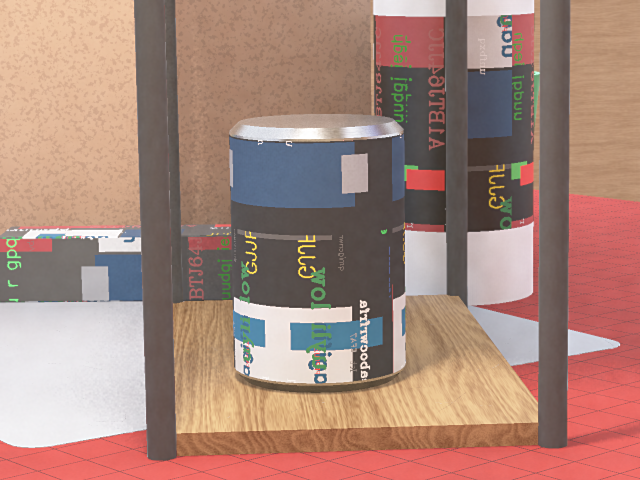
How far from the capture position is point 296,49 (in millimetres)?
1064

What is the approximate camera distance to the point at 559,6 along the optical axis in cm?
67.8

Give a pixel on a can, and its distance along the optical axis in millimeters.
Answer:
(318, 251), 747 millimeters

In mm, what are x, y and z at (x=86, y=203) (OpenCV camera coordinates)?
(-135, -21, 1064)

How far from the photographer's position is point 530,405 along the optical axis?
73.5cm

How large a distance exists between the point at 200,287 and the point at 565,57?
376 millimetres

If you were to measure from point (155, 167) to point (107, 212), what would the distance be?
0.39 m

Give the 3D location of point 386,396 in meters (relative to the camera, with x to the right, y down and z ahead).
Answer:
(0.027, 0.064, 0.753)

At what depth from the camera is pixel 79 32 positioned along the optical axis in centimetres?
104.9

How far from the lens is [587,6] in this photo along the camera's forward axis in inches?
156.89

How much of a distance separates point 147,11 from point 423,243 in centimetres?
35.1

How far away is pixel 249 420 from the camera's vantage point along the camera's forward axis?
0.72 metres

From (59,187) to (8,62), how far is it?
0.253ft

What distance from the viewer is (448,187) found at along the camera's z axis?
962 millimetres

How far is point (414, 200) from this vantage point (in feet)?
3.24

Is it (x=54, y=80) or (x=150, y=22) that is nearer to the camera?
(x=150, y=22)

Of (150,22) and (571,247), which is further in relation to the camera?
(571,247)
